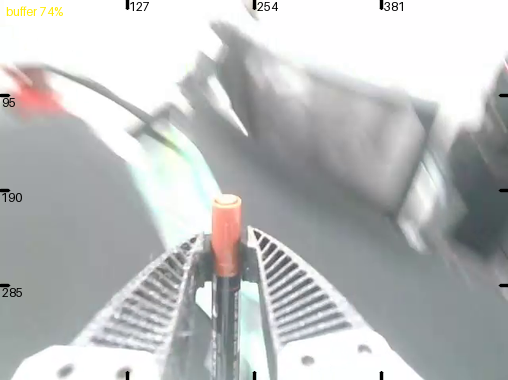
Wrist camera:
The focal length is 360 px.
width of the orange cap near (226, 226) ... 1.0 cm
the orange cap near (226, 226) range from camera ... 12.4 cm
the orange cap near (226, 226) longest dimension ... 2.9 cm
